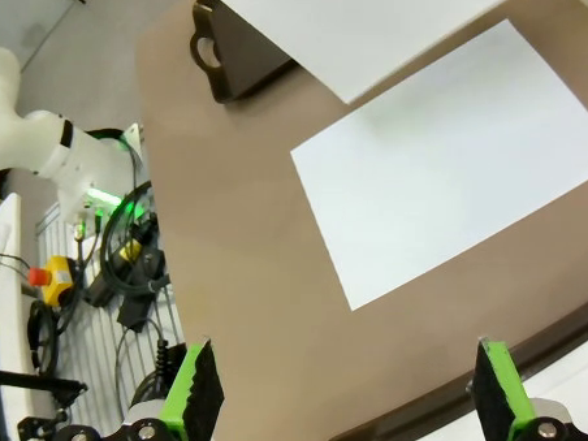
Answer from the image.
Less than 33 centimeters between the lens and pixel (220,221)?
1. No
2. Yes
1.

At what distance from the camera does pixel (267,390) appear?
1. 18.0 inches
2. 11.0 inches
1.

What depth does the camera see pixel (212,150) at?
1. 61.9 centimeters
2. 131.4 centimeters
1.

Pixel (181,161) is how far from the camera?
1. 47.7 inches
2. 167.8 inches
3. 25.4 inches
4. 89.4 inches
3.

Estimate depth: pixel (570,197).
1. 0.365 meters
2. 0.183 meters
1.

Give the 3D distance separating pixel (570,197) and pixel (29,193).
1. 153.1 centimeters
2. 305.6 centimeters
2.

